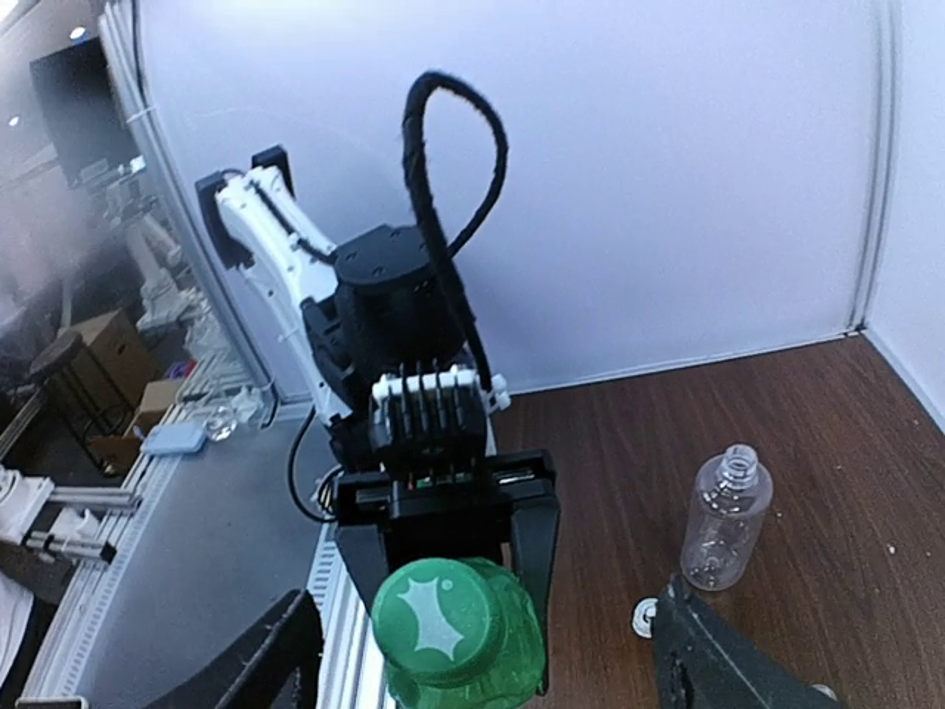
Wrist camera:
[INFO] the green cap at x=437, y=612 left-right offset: 1.1 cm left
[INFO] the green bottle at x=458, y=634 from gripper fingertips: 0.9 cm
